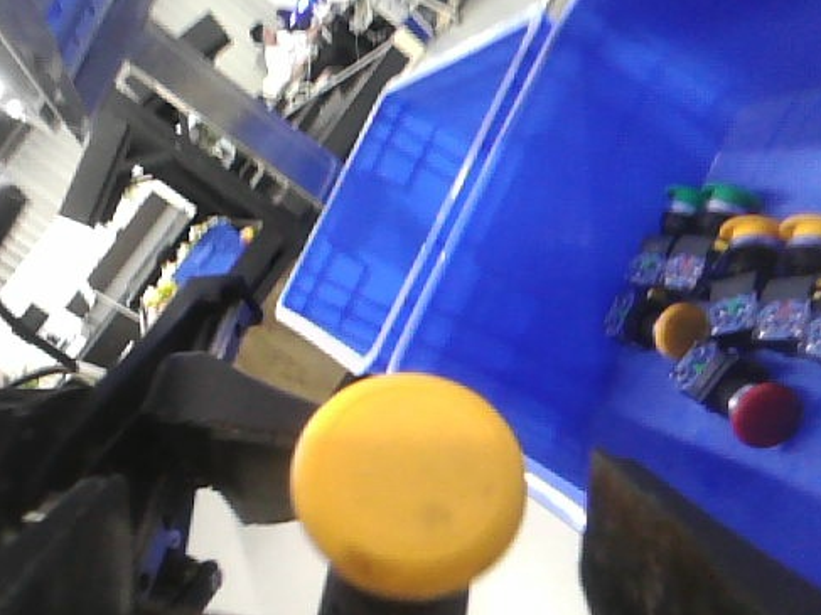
the yellow button at pixel (407, 481) physical width - 0.036 meters.
the yellow button at pixel (407, 481) camera range - 0.131 meters.
depth of the blue crate at pixel (407, 176) - 1.041 meters.
direct distance the yellow button at pixel (407, 481)–the blue crate at pixel (407, 176) - 0.931 meters.
